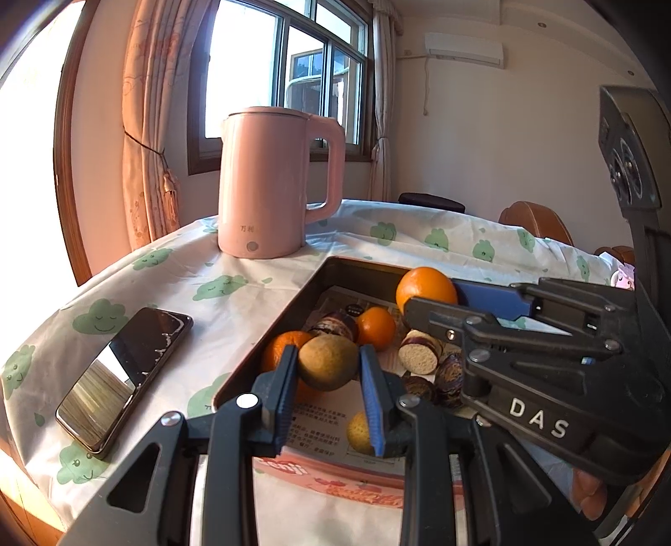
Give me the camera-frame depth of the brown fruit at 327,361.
10.3 centimetres
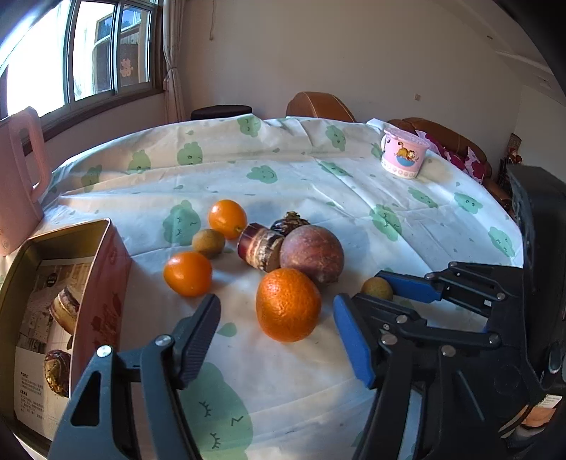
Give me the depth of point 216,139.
33.2 centimetres
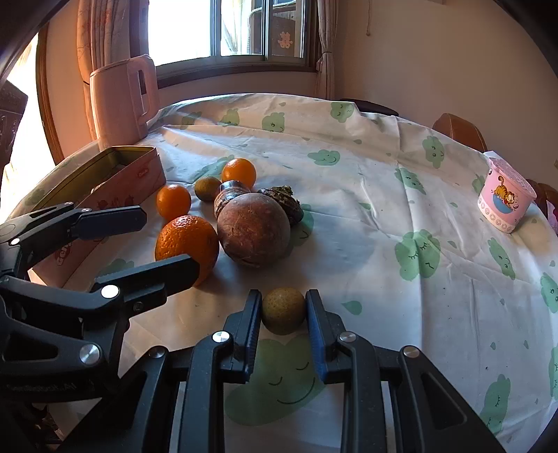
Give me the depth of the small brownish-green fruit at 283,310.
10.3 centimetres
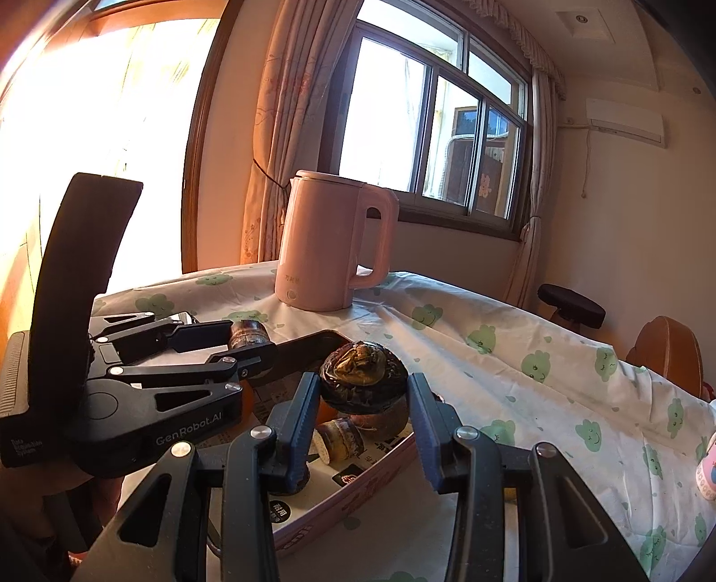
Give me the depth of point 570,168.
166.7 centimetres
